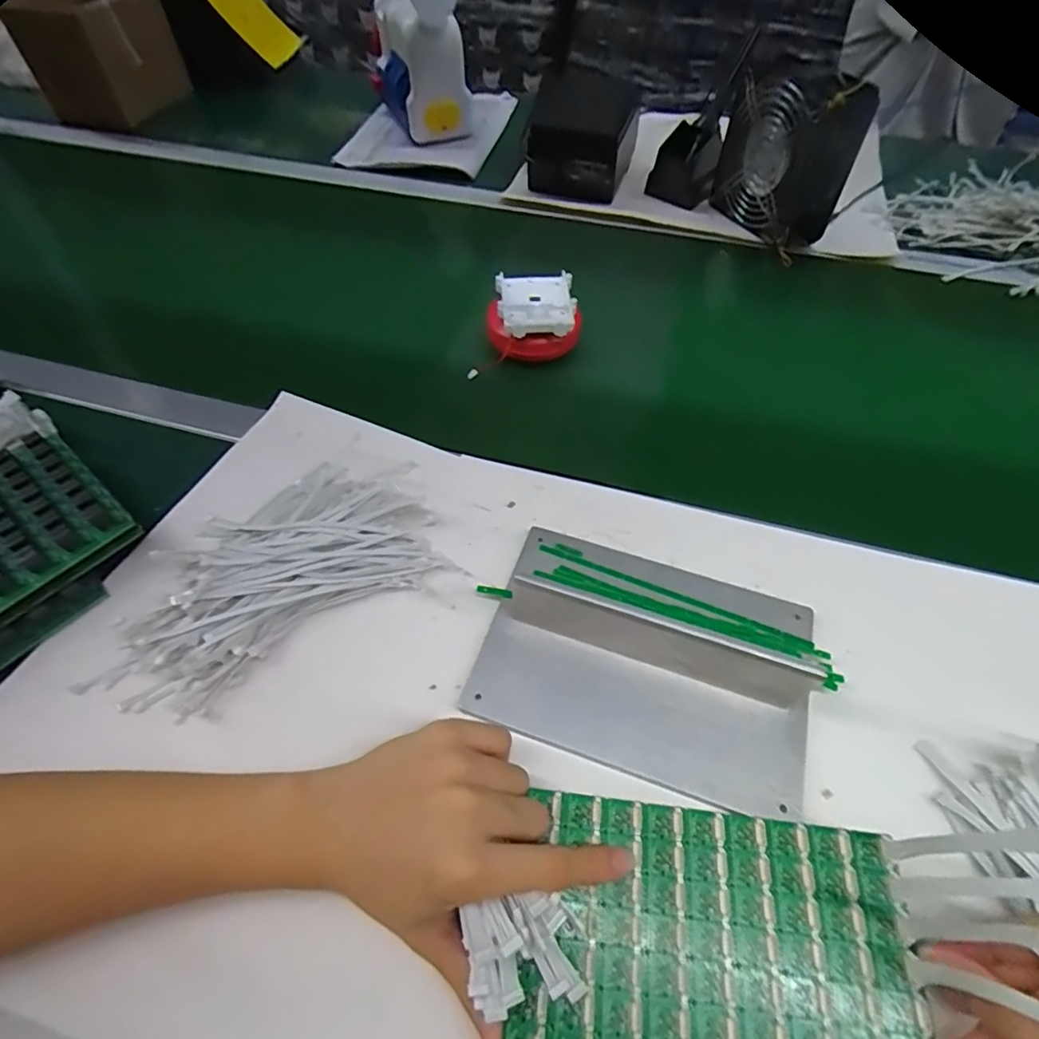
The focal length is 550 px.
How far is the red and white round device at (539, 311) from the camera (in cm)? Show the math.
Edges: (485, 318), (581, 318)
Real size ≈ 8.8 cm
Size in the image = 581 − 485 = 96 px
Distance = focal length × real size ÷ size in the image = 550 × 8.8 ÷ 96 = 50.4 cm
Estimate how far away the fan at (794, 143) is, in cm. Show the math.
Edges: (833, 75), (763, 240)
Real size ≈ 20.2 cm
Size in the image = √((833 − 763)² + (240 − 75)²) = 179 px
Distance = focal length × real size ÷ size in the image = 550 × 20.2 ÷ 179 = 62.1 cm
